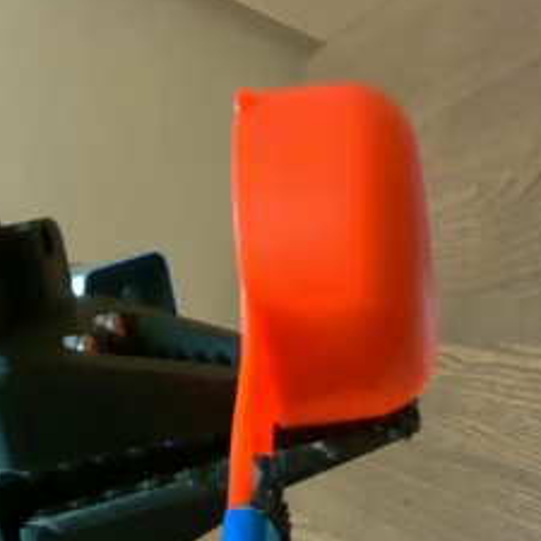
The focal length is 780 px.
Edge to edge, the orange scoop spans 0.030 metres.
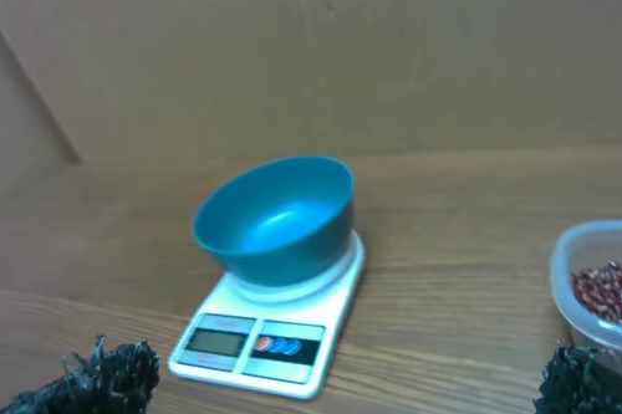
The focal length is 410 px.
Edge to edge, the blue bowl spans 0.161 metres.
